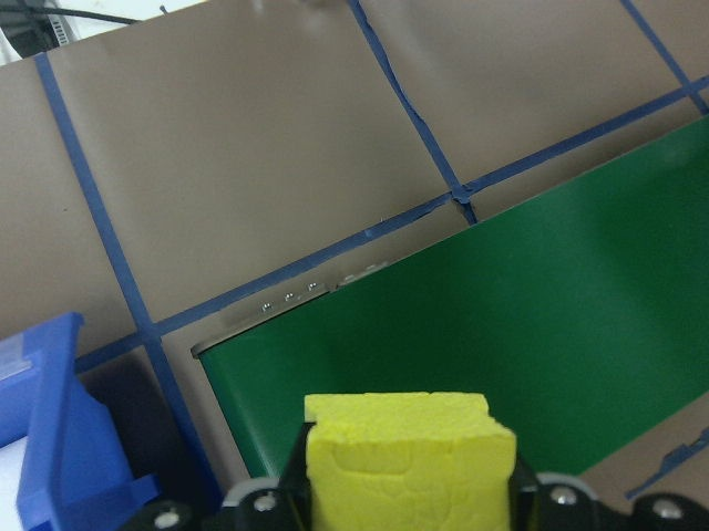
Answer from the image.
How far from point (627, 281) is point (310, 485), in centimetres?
around 26.4 centimetres
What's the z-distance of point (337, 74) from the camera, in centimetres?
around 40.9 centimetres
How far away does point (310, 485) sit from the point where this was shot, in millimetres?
around 118 millimetres
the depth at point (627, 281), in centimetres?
around 31.2 centimetres
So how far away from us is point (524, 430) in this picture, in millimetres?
around 282 millimetres
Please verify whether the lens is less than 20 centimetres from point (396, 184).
nope
